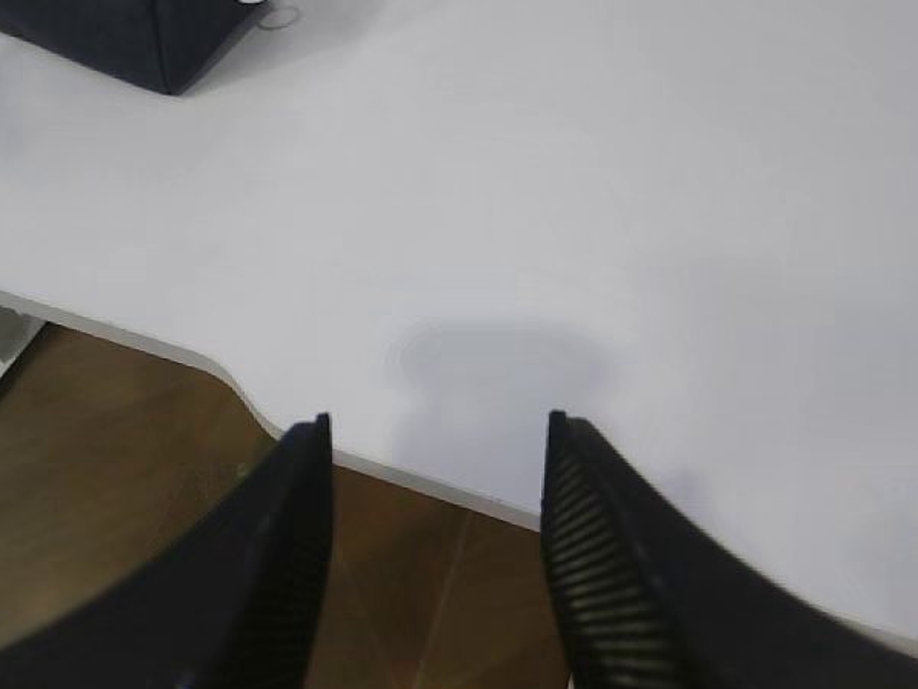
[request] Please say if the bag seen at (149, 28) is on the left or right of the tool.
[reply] left
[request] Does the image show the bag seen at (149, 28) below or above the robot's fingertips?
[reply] above
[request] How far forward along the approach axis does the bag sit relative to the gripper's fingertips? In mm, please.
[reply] 373
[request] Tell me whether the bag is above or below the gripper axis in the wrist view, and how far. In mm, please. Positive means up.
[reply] +40
